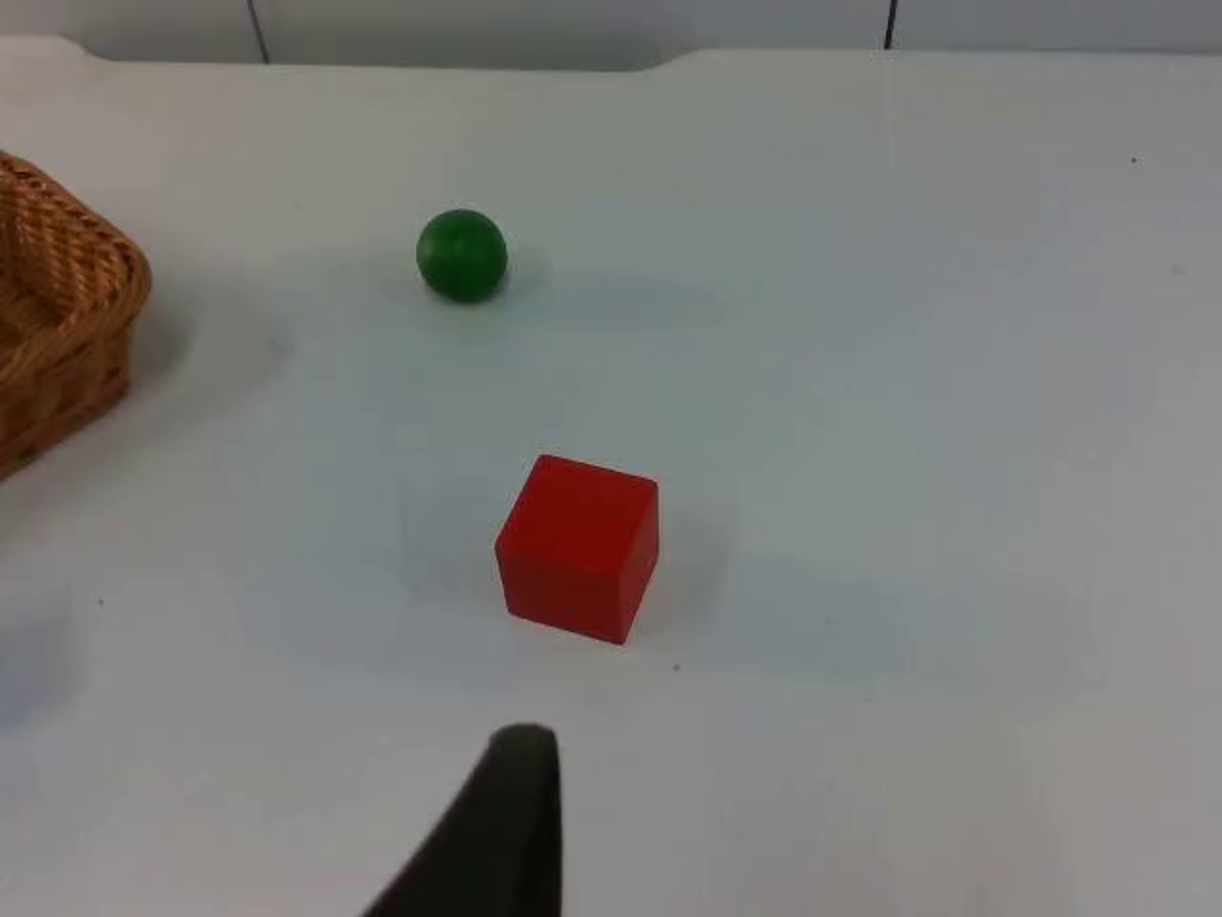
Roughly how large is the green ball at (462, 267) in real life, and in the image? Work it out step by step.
Physical span ≈ 4.4 cm
Edges: (462, 211), (462, 300)
Span in pixels = 300 - 211 = 89 px
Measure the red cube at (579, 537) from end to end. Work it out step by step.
Physical span ≈ 6.4 cm
Edges: (556, 625), (599, 468)
Span in pixels = √((599 - 556)² + (625 - 468)²) = 163 px
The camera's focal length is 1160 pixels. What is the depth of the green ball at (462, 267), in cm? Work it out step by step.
Depth = focal length · physical span / span in pixels = 1160 · 4.4 / 89 = 57.3 cm
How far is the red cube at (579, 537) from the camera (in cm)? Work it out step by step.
Depth = focal length · physical span / span in pixels = 1160 · 6.4 / 163 = 45.5 cm
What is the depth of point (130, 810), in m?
0.42
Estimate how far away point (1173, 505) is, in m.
0.49
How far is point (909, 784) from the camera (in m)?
0.41
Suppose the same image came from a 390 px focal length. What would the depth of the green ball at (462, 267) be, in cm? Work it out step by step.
Depth = focal length · physical span / span in pixels = 390 · 4.4 / 89 = 19.3 cm
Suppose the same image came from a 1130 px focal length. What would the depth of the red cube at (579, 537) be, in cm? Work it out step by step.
Depth = focal length · physical span / span in pixels = 1130 · 6.4 / 163 = 44.4 cm
